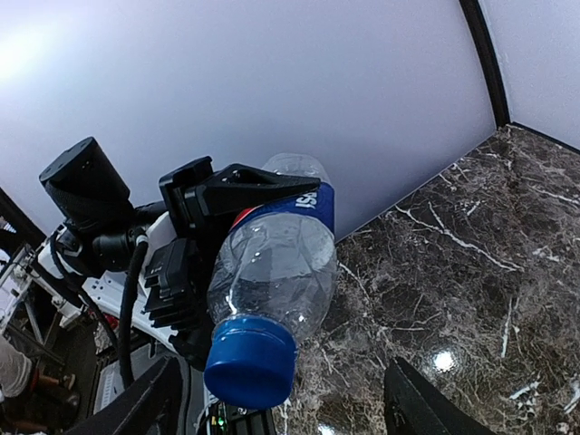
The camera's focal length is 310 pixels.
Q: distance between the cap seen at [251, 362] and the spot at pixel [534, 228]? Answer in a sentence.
I get 491 millimeters.

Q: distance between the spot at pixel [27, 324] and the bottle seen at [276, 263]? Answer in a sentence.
I get 3894 millimeters.

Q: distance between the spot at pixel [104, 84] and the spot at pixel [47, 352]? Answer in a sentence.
I get 3287 millimeters.

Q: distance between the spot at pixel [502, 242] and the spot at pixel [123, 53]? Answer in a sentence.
I get 667 millimeters.

